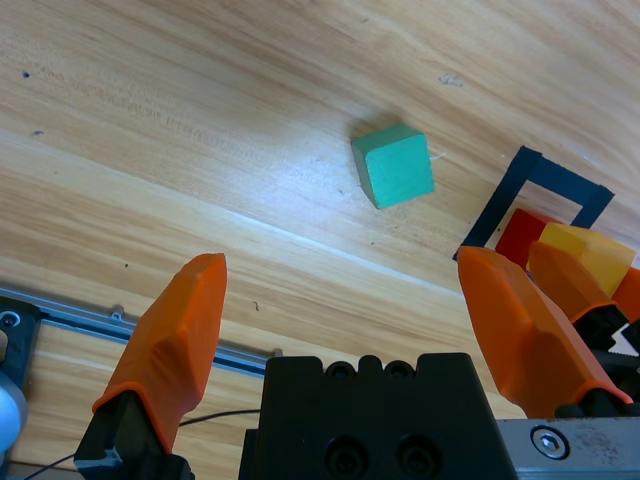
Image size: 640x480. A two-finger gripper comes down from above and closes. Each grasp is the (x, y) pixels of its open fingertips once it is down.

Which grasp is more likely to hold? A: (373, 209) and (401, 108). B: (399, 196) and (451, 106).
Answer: A

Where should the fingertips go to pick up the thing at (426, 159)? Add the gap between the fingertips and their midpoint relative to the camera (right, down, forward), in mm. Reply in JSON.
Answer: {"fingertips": [[344, 175], [429, 147]], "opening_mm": 63, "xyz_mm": [47, -57, 276]}

